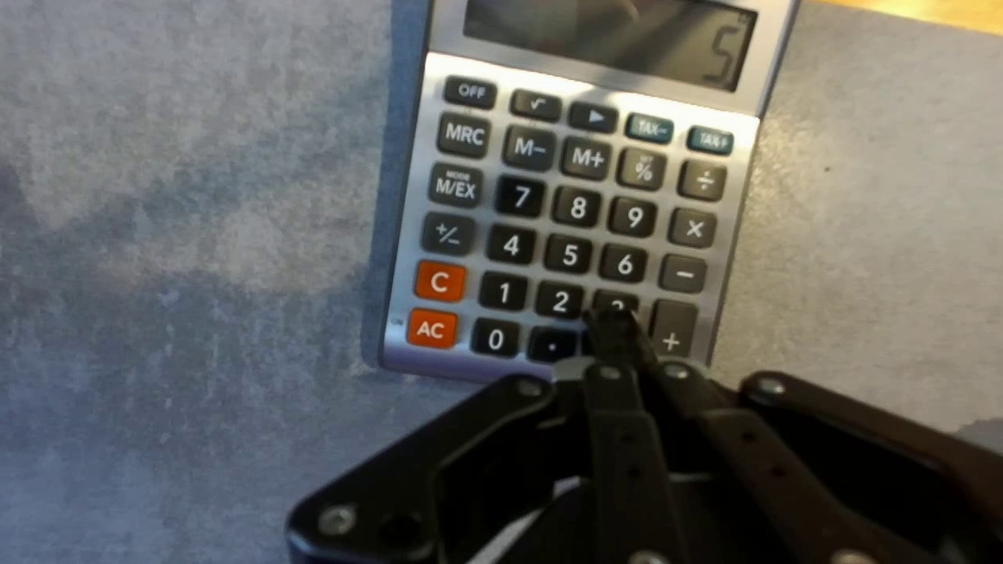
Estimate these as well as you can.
Operator: Compute the depth of the calculator in camera coordinates.
A. 165 mm
B. 296 mm
Robot: A.
Operator: Looking at the grey key at <447, 233>, how wide is it? A rough figure will do.
Robot: 15 mm
